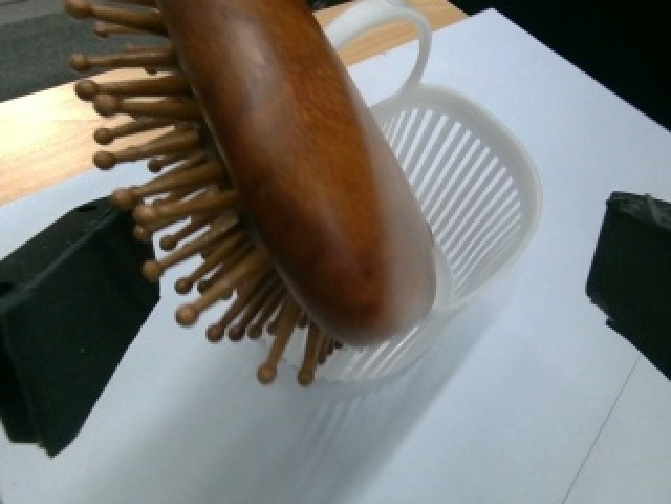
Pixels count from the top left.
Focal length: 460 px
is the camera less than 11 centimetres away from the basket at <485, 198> No
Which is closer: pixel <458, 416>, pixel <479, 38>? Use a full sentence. Checking pixel <458, 416> against pixel <479, 38>, the one with less depth is pixel <458, 416>.
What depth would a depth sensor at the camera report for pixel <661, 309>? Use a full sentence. The estimated depth of pixel <661, 309> from the camera is 7.5 centimetres.
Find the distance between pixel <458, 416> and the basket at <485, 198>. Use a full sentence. The direct distance between pixel <458, 416> and the basket at <485, 198> works out to 11.2 centimetres.
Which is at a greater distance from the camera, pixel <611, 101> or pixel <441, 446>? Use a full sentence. Comparing pixel <611, 101> with pixel <441, 446>, the object at greater depth is pixel <611, 101>.
